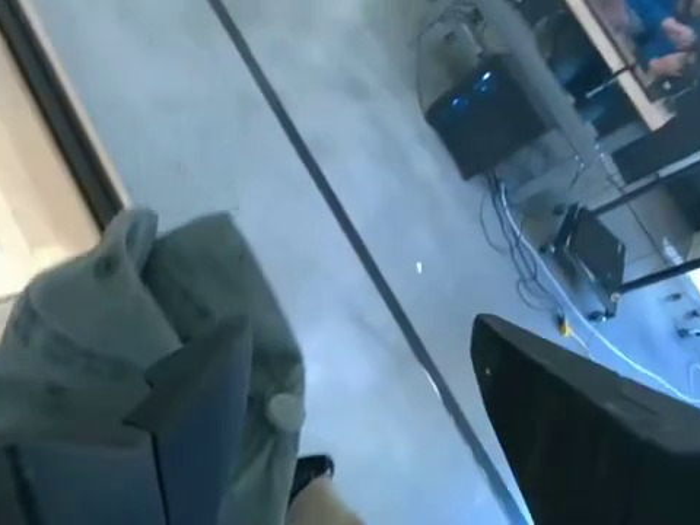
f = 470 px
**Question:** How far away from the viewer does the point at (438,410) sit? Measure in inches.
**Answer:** 73.3 in

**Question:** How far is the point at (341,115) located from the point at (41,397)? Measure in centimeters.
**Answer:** 217.2 cm

